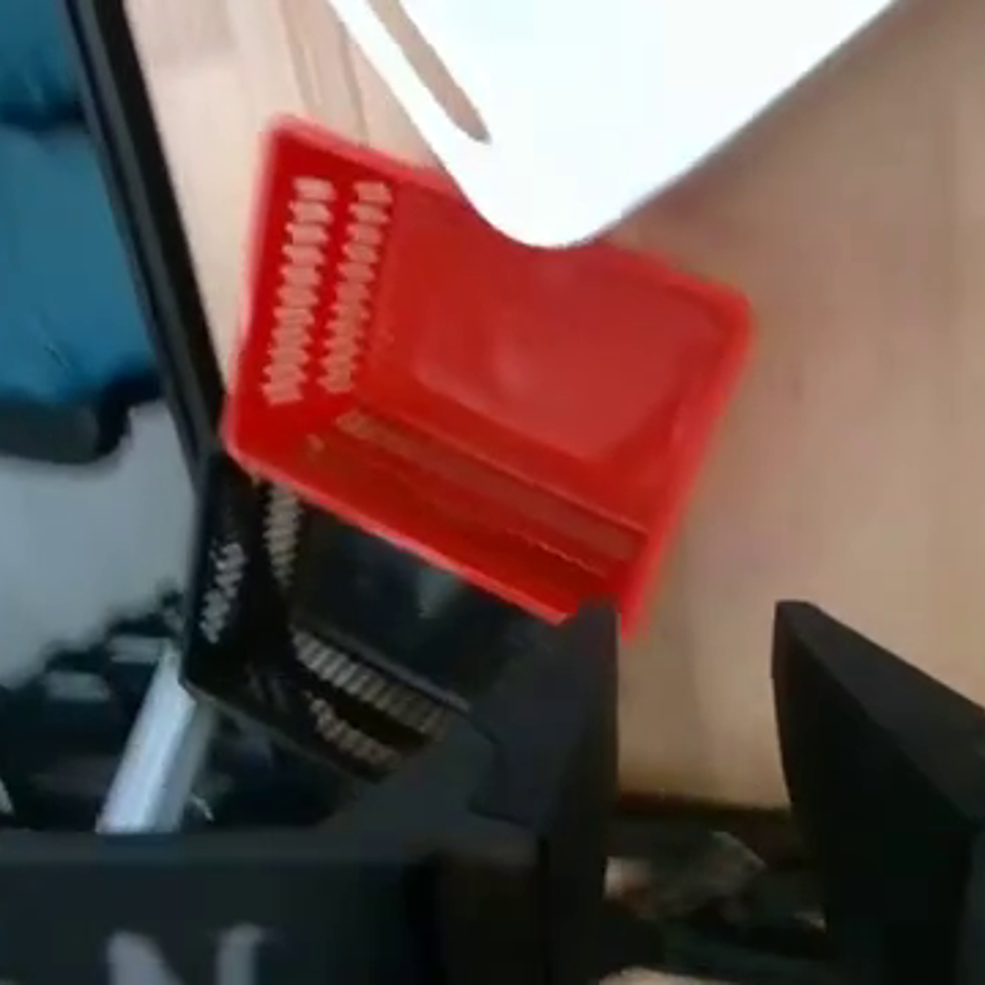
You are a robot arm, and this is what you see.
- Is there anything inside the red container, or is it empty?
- The red container looks empty.
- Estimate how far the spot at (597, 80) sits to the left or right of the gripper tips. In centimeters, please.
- 1.8 cm to the left, approximately.
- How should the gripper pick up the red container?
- Pinch it by its rim
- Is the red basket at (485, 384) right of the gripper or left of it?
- Hmm, left.
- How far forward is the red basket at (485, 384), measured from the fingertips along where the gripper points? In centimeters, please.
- About 22.4 cm.
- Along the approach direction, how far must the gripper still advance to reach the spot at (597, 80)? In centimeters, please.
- 20.8 cm or so.
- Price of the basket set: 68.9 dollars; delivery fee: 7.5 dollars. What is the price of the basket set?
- The basket set costs 68.9 dollars.
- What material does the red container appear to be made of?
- It seems to be made of plastic.
